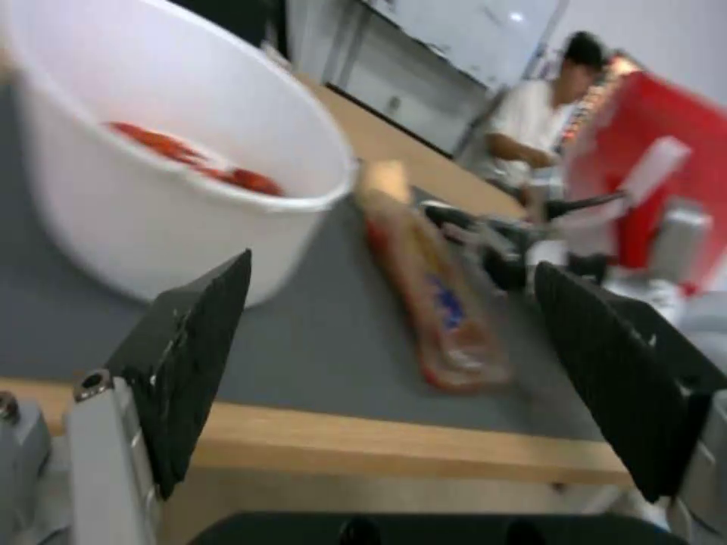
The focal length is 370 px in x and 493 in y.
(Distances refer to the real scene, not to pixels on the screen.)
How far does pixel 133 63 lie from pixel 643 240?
1.784 ft

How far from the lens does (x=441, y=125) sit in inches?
132.15

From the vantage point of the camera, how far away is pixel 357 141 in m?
0.643

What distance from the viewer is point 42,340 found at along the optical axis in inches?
7.98

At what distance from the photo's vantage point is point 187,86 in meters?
0.347

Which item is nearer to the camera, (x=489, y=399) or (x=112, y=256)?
(x=112, y=256)

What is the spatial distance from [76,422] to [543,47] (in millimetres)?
3790

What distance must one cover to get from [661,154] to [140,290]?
1.679ft

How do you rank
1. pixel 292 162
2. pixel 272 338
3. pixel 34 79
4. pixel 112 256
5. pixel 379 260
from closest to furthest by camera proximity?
pixel 34 79, pixel 112 256, pixel 272 338, pixel 292 162, pixel 379 260

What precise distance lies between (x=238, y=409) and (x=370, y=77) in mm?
3026

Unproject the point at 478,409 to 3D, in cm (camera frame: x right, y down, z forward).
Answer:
(10.9, 9.7, 34.5)

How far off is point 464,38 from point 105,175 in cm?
320.7

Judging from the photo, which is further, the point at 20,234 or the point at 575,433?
the point at 575,433

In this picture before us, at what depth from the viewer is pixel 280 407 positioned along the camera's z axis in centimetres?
25.4

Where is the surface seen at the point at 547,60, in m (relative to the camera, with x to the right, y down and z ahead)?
(1.614, -1.391, 3.209)

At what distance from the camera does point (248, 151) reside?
1.205 feet

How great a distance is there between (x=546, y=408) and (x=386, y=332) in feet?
0.630

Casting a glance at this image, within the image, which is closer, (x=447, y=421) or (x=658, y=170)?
(x=447, y=421)

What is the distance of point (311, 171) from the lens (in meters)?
0.336

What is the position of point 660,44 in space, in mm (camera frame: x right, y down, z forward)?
(2764, -1588, 3395)

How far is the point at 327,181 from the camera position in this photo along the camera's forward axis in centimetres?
31.3

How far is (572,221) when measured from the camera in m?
0.464

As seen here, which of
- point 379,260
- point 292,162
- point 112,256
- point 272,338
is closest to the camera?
point 112,256
